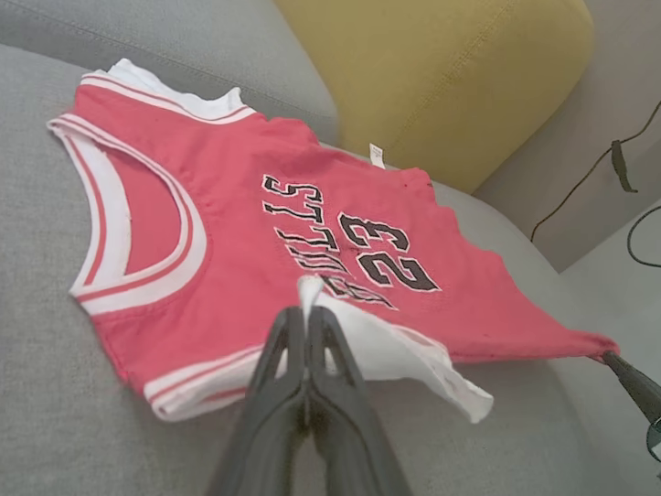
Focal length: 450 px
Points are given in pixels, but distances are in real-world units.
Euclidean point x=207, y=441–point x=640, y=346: 101.8 centimetres
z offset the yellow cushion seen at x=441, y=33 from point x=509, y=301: 26.0 centimetres
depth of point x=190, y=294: 25.0 centimetres
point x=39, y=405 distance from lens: 17.5 centimetres
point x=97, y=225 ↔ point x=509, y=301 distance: 37.4 centimetres
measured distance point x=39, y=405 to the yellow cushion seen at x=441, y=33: 72.2 centimetres
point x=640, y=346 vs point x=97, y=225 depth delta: 68.7 centimetres
